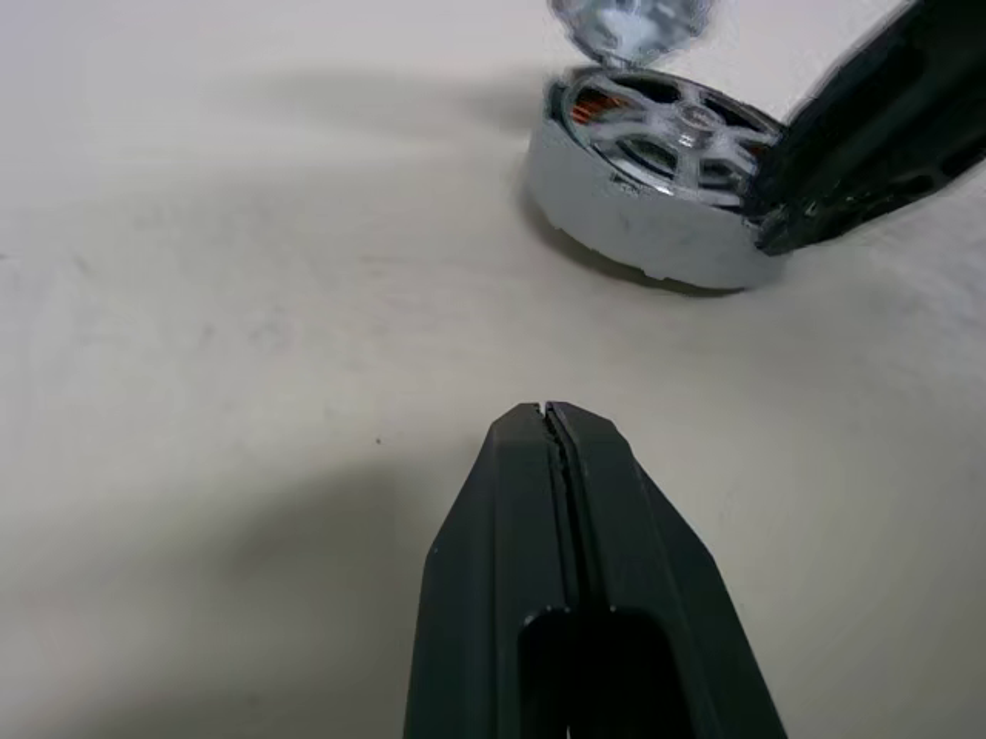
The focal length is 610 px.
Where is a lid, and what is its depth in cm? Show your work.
Pixel: (891, 130)
Opposite edges: (831, 76), (928, 193)
Size in the image = √((928 − 831)² + (193 − 76)²) = 152 px
Real size ≈ 3.6 cm
Distance from the camera = focal length × real size ÷ size in the image = 610 × 3.6 ÷ 152 = 14.4 cm
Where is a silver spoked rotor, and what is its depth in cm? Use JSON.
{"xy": [680, 137], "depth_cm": 18.1}
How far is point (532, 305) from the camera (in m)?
0.165
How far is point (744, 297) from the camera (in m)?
0.177
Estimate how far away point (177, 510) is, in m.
0.112
